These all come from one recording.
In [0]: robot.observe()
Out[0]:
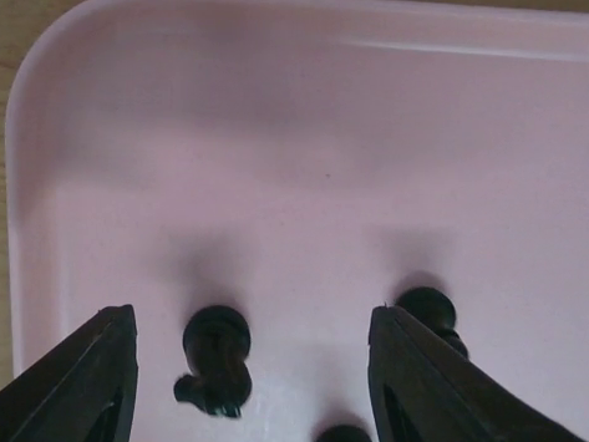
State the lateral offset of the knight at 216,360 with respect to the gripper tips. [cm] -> 0.9 cm left, more or less.
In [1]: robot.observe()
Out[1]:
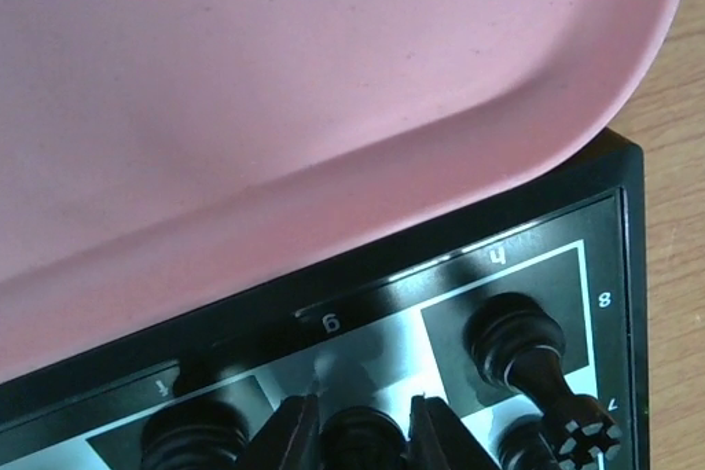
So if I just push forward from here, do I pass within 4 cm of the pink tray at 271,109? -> Nope.
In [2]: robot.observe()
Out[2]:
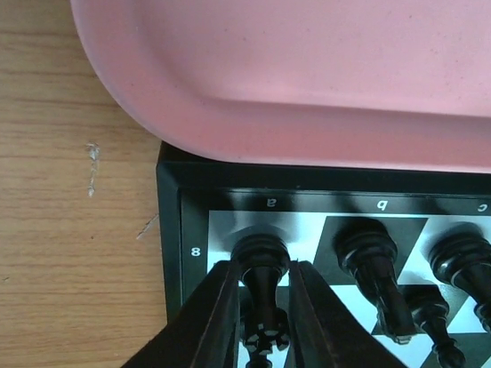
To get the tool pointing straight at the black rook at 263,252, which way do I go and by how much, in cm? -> You'd go 0.0 cm left and 0.5 cm up.
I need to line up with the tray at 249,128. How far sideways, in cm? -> That's 0.4 cm left.
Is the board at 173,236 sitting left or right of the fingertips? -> That's left.
